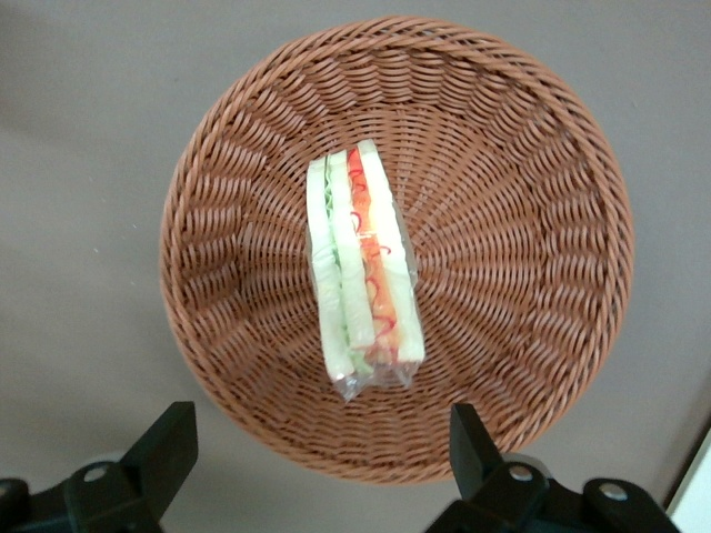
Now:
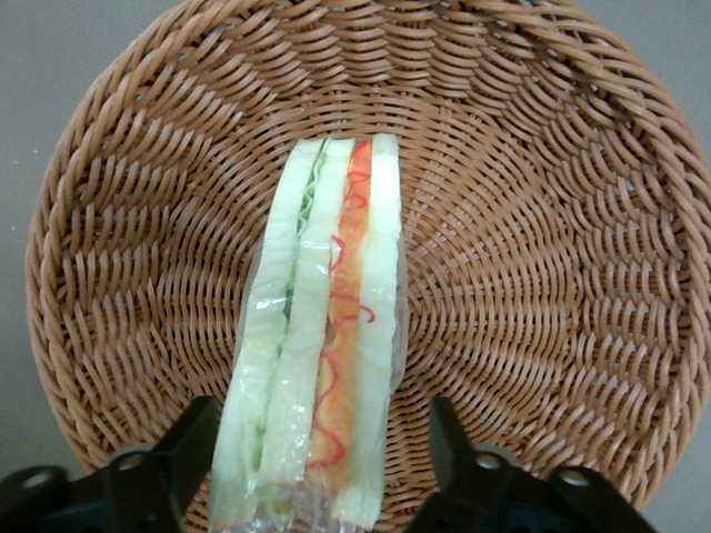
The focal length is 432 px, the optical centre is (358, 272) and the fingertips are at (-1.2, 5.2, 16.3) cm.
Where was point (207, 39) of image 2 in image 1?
[237, 117]
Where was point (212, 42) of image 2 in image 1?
[241, 118]
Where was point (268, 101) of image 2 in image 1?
[281, 143]
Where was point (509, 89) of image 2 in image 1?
[436, 85]
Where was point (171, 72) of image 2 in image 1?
[220, 145]
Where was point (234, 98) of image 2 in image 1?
[259, 148]
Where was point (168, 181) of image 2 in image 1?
[230, 216]
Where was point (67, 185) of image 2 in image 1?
[177, 234]
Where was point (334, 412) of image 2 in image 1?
[383, 306]
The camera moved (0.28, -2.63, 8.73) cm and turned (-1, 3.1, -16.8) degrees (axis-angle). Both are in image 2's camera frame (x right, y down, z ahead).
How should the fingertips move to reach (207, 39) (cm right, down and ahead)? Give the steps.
In image 1: (237, 117)
Lens distortion: small
Corrected for the turn = (237, 117) rotated by (1, -3.1, 16.8) degrees = (263, 74)
Shift in x = 263 - 207 = 56 px
Pixels from centre = 263 - 358 = -95 px
Depth = (focal length * move right - pixels from centre * move ahead) / shift = (432 * 0.28 - (-95) * 8.73) / 56 = (120.96 - (-829.35)) / 56 = 950.31 / 56 = 17.0 cm
Right of the camera = (x - centre x) * depth / focal length = (207 - 358) * 17.0 / 432 = -5.9 cm
Down from the camera = (y - centre y) * depth / focal length = (39 - 272) * 17.0 / 432 = -9.2 cm
From the fingertips = (right, down, depth) - fingertips = (-5.9, -9.2, 17.0) - (-1.2, 5.2, 16.3) = (-4.7, -14.4, 0.7) cm
If I closed now, would that point be between the fingertips? no
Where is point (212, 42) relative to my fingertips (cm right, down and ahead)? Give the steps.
In image 1: (241, 118)
Lens distortion: small
Corrected for the turn = (241, 118) rotated by (1, -3.1, 16.8) degrees = (267, 76)
Shift in x = 267 - 212 = 55 px
Pixels from centre = 267 - 358 = -91 px
Depth = (focal length * move right - pixels from centre * move ahead) / shift = (432 * 0.28 - (-91) * 8.73) / 55 = (120.96 - (-794.43)) / 55 = 915.39 / 55 = 16.6 cm
Right of the camera = (x - centre x) * depth / focal length = (212 - 358) * 16.6 / 432 = -5.6 cm
Down from the camera = (y - centre y) * depth / focal length = (42 - 272) * 16.6 / 432 = -8.8 cm
From the fingertips = (right, down, depth) - fingertips = (-5.6, -8.8, 16.6) - (-1.2, 5.2, 16.3) = (-4.4, -14.0, 0.3) cm
If I closed now, would that point be between the fingertips? no
